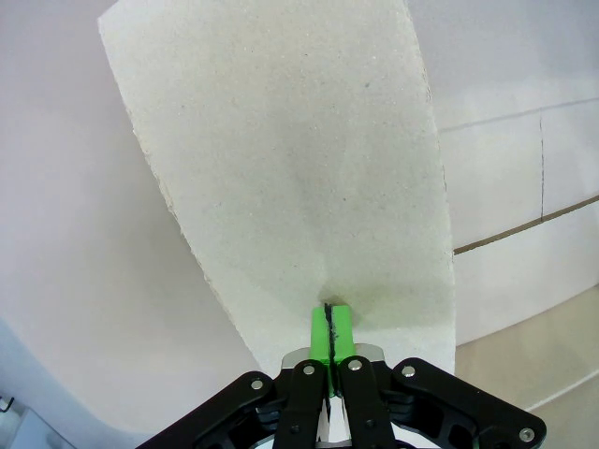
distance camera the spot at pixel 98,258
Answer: approx. 26.2 cm
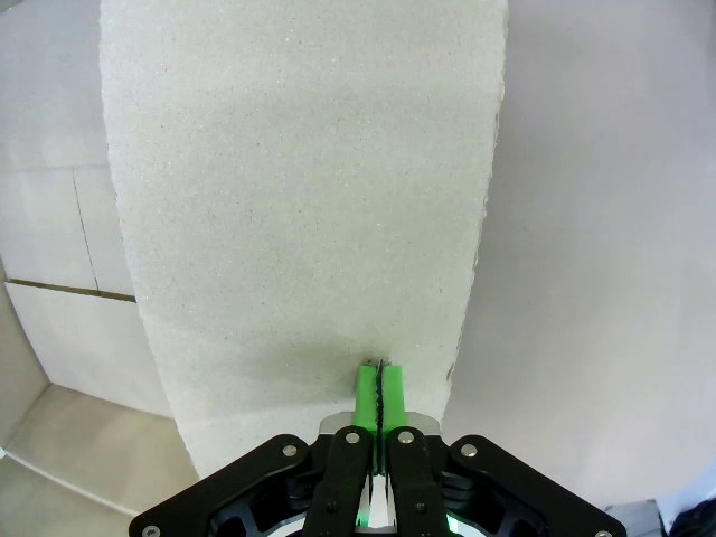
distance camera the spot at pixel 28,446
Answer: approx. 25.1 cm
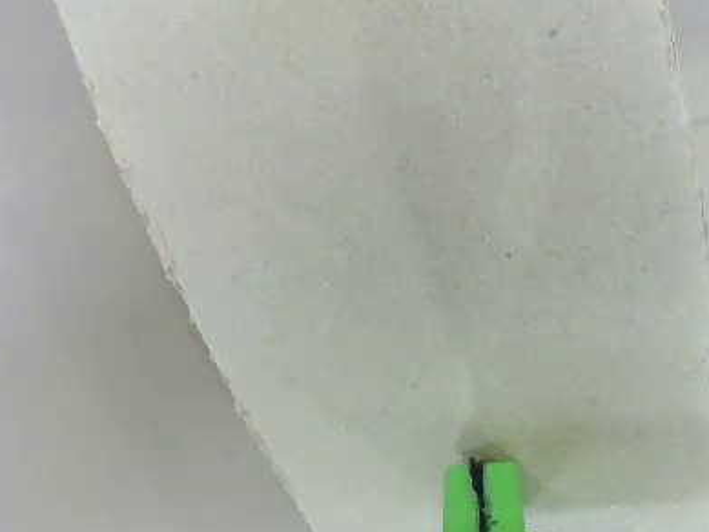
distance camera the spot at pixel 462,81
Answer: approx. 11.1 cm
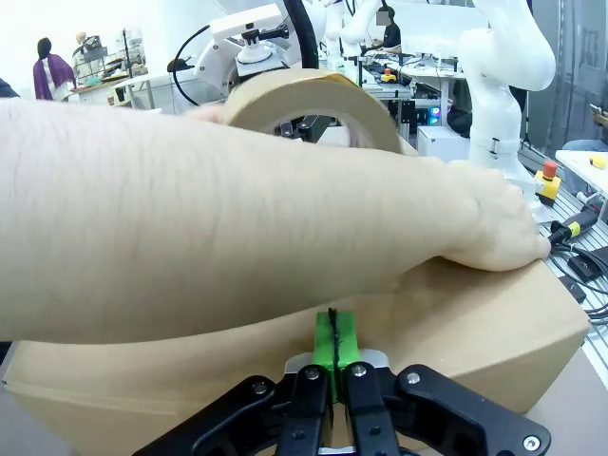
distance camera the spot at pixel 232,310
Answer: approx. 11.1 cm
